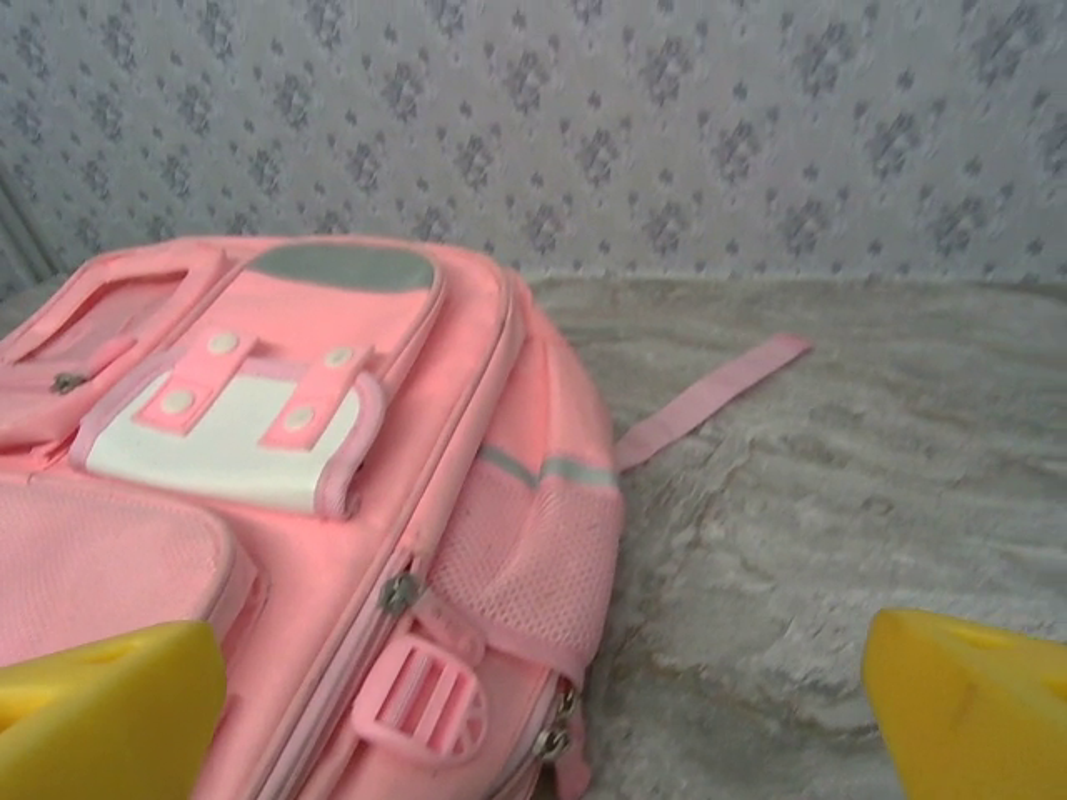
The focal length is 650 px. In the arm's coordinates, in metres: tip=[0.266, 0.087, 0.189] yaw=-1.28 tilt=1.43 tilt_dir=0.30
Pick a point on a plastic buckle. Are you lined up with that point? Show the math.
Plastic buckle: at (425, 700)
Where the gripper would land if it went straight down: below the picture
Offset right in the picture ≈ -0.048 m
Offset up in the picture ≈ 0.056 m
Picture right, in the arm's axes = (cos(yaw), sin(yaw)) = (cos(-1.28), sin(-1.28)) = (0.287, -0.958)
Picture up, in the arm's axes = (-sin(yaw), cos(yaw)) = (0.958, 0.287)
Move = offset right · picture right + offset up · picture up = -0.048 · (0.287, -0.958) + 0.056 · (0.958, 0.287) = (0.040, 0.062) m
New position = tip + move = (0.266, 0.087) + (0.040, 0.062) = (0.306, 0.149) m
Length of the move = √(0.040² + 0.062²) = 0.074 m
Lined up (within 0.02 m)? 0.074 ≥ 0.02, so no
